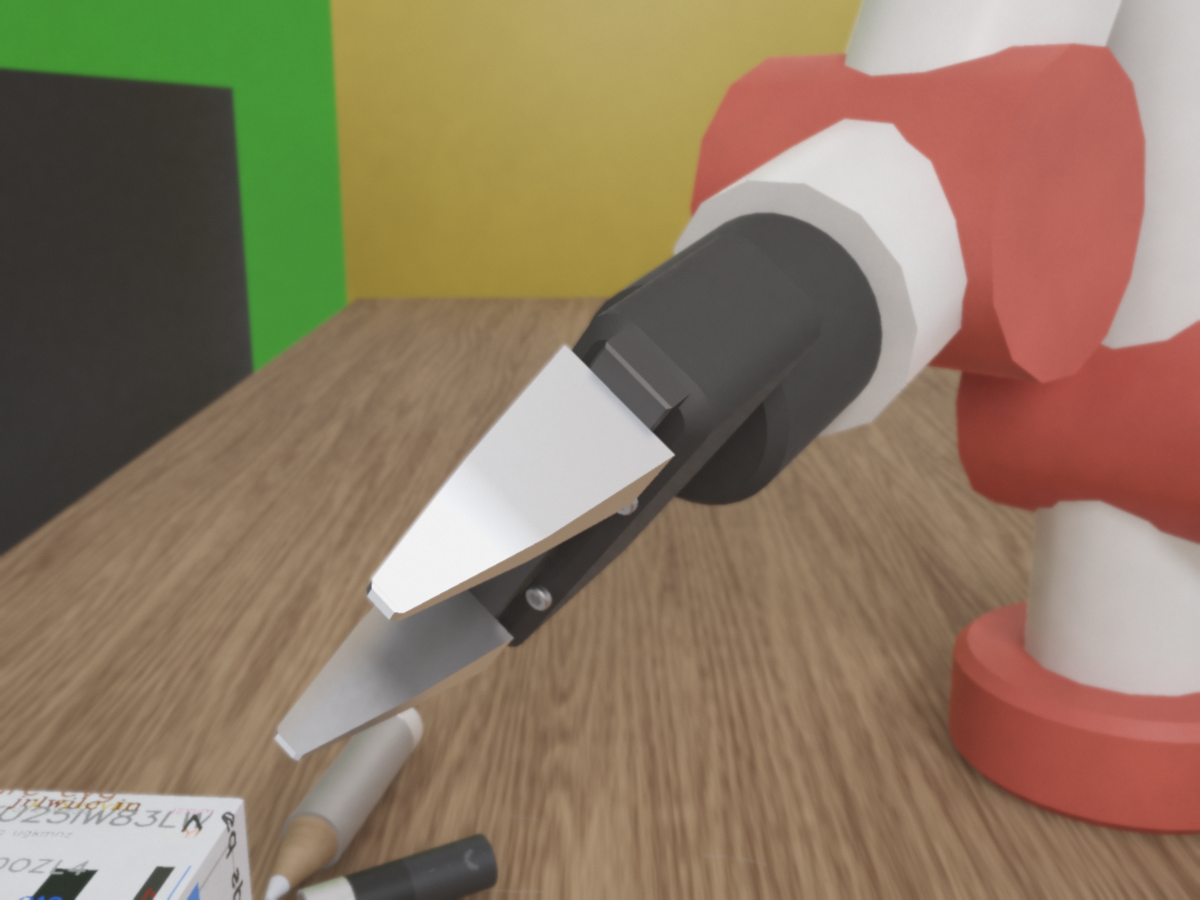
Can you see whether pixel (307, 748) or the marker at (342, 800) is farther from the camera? marker at (342, 800)
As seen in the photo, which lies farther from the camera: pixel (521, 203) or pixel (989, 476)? pixel (521, 203)
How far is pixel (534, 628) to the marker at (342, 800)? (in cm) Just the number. 14.2
